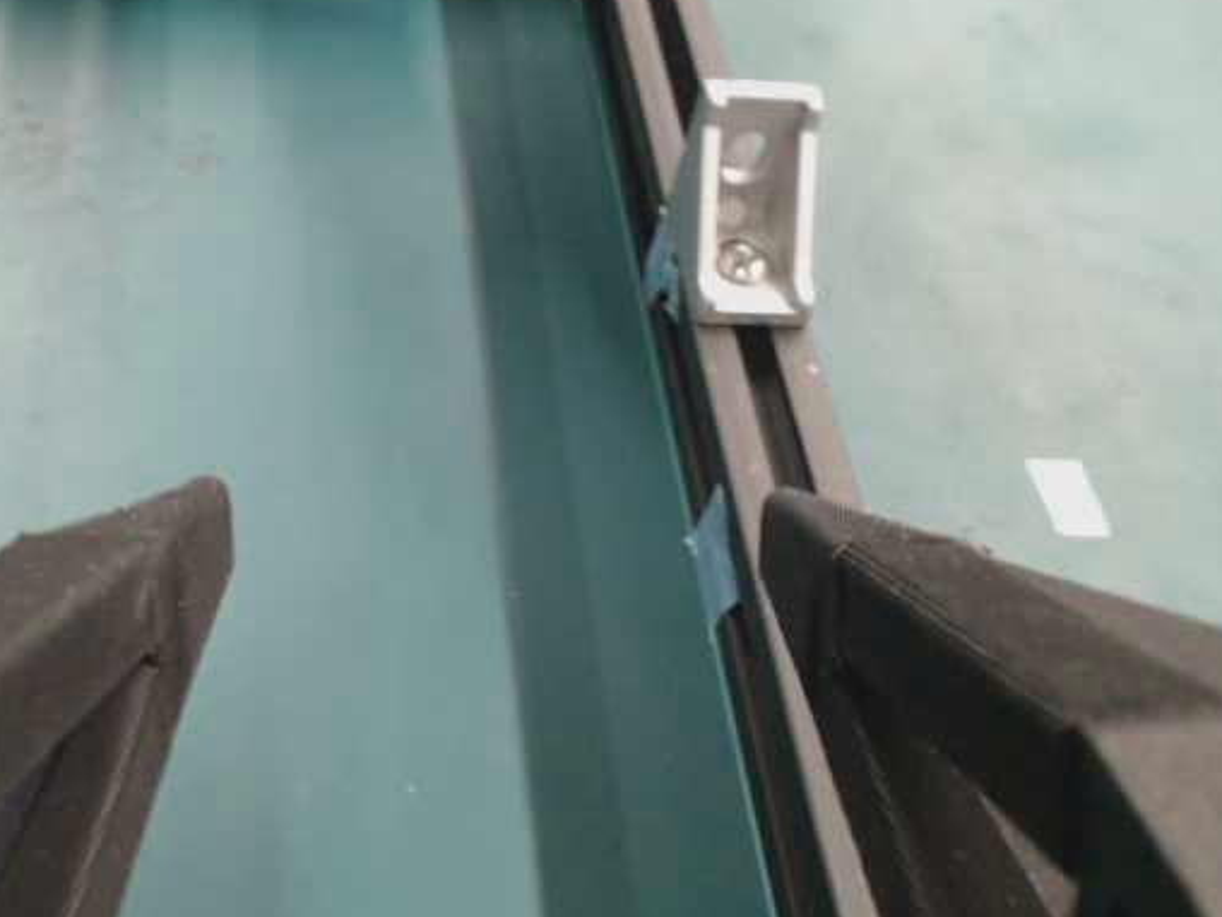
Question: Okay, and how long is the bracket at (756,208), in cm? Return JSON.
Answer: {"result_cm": 3.8}

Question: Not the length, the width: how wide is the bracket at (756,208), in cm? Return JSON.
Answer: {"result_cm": 2.3}

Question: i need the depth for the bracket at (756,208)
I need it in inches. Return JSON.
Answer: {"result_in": 10.0}

